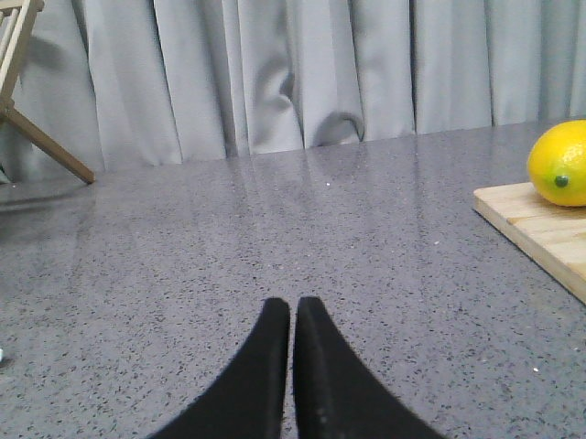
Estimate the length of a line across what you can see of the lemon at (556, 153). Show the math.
Real size ≈ 6.1 cm
Edge pixels: (556, 125), (556, 204)
Size in the image = 204 − 125 = 79 px
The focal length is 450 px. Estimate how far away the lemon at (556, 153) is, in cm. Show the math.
Distance from the camera = focal length × real size / size in the image = 450 × 6.1 / 79 = 34.7 cm
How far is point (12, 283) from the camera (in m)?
0.39
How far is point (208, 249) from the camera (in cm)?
40.5
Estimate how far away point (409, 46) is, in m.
0.68
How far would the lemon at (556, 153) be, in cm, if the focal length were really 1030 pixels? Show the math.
Distance from the camera = focal length × real size / size in the image = 1030 × 6.1 / 79 = 79.5 cm
